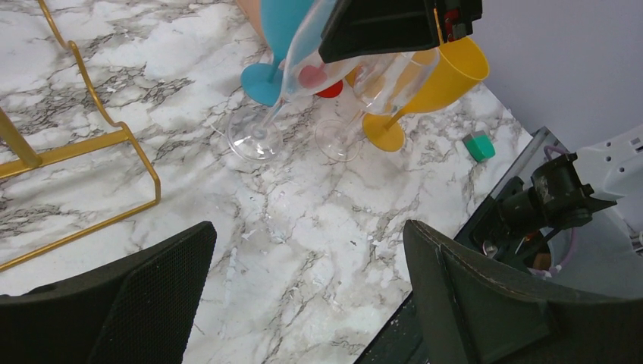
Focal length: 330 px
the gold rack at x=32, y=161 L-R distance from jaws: Left by 22.2 centimeters
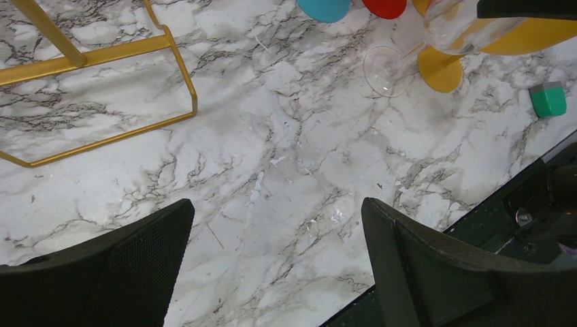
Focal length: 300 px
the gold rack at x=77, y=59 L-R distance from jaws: Left by 15.8 centimeters
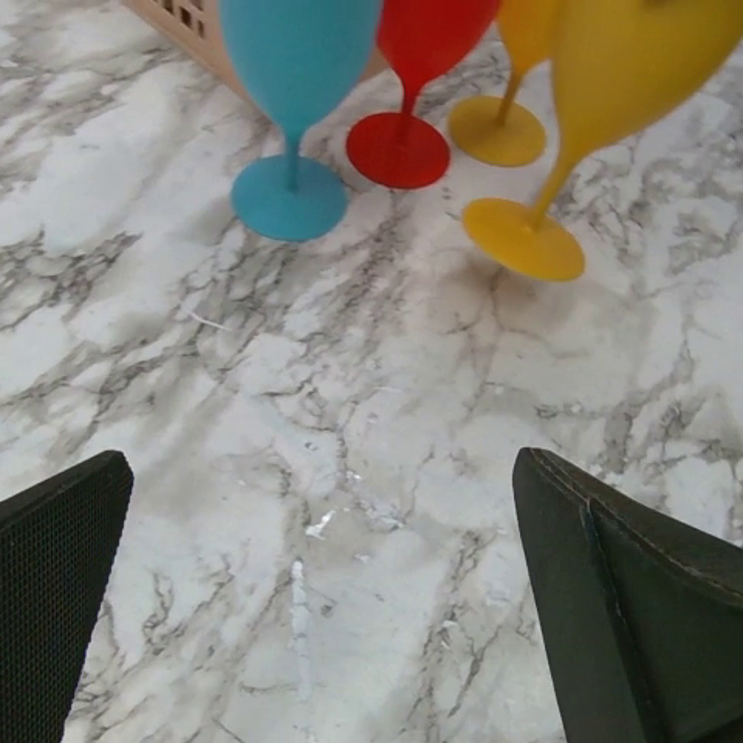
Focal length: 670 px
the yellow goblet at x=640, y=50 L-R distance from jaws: Right by 12.8 centimeters
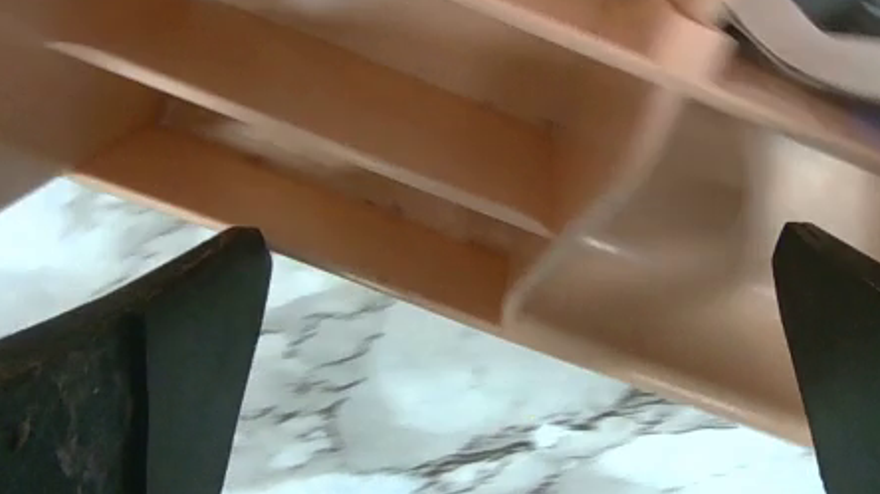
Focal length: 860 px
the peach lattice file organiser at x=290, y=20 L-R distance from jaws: Left by 5.0 centimeters
